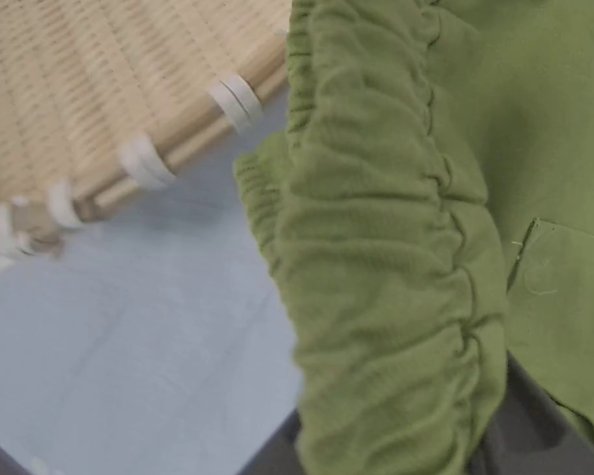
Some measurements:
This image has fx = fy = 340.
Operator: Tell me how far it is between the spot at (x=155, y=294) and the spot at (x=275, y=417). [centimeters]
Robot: 7.8
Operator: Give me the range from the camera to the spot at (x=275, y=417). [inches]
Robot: 6.5
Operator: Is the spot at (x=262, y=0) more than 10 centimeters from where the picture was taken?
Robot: yes
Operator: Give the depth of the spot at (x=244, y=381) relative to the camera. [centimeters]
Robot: 16.4
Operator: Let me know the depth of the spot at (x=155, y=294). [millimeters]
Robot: 163
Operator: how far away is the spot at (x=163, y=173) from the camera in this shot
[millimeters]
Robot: 91
